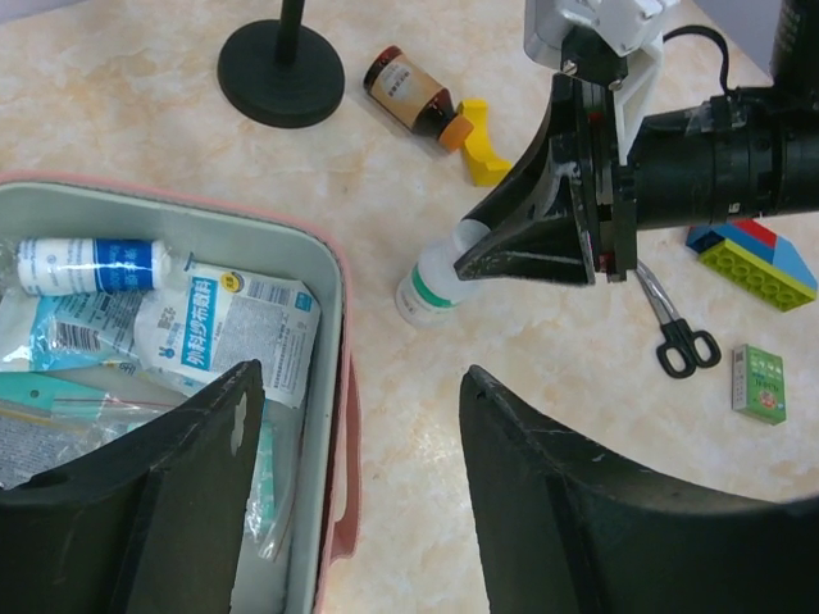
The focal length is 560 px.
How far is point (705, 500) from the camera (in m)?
0.061
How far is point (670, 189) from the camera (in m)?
0.256
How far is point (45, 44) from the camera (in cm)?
44.5
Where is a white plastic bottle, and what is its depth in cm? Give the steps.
Pixel: (432, 289)
Edge pixels: (424, 249), (467, 296)
Size in pixels = sqrt((467 - 424)**2 + (296 - 249)**2) = 64 px
True size ~ 4.3 cm
Depth = focal length * true size / size in pixels = 560 * 4.3 / 64 = 37.6 cm
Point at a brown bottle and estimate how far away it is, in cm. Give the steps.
Pixel: (397, 82)
Edge pixels: (374, 63), (464, 140)
Size in pixels = sqrt((464 - 374)**2 + (140 - 63)**2) = 118 px
True size ~ 9.9 cm
Depth = focal length * true size / size in pixels = 560 * 9.9 / 118 = 47.0 cm
